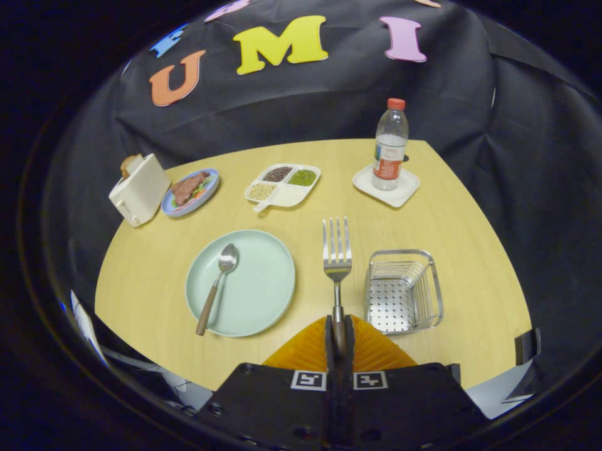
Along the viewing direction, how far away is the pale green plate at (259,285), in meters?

0.31 m

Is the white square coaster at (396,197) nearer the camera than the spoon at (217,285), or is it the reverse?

the spoon

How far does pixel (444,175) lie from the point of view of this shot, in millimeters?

428 mm

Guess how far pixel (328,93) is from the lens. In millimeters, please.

604 mm

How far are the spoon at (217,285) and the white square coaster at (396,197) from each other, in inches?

16 in

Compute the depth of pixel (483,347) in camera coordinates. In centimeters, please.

14 cm

